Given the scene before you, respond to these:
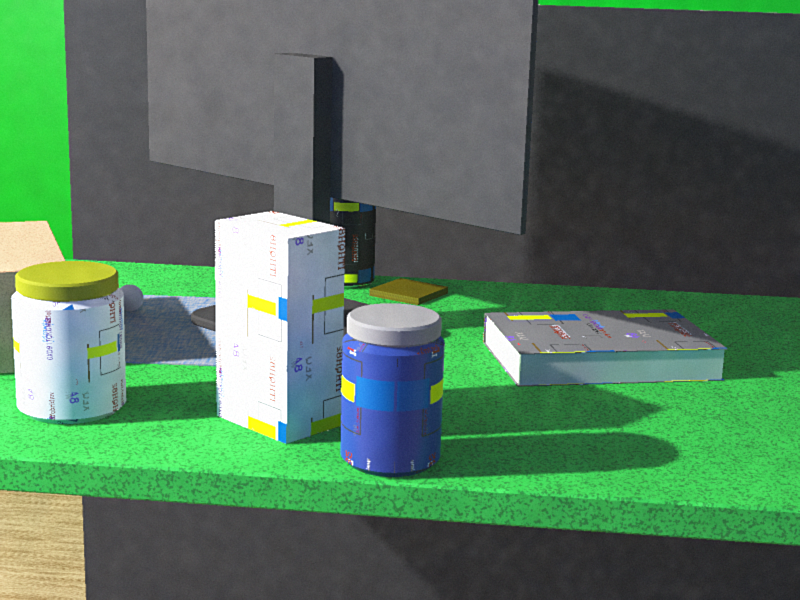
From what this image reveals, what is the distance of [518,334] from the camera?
1244 millimetres

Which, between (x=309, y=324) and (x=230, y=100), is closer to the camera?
(x=309, y=324)

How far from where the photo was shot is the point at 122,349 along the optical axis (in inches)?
42.85

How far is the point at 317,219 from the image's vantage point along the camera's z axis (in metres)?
1.289

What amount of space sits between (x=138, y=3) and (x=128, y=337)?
619mm

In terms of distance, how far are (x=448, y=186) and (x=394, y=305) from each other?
0.724 feet

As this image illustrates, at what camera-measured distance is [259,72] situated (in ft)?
4.375

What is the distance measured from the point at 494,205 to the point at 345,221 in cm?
35.8

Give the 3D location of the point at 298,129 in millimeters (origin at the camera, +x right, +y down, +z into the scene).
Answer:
(-99, -167, 1273)

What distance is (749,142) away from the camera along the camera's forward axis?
5.591 feet

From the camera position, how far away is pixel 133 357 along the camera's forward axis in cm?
124.0

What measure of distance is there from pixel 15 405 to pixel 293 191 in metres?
0.350

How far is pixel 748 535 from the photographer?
953 mm

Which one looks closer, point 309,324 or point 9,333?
point 309,324

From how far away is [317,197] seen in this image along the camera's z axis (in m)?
1.282

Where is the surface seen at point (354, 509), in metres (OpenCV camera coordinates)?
(-0.034, 0.158, 0.979)

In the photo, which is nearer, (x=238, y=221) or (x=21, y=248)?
(x=238, y=221)
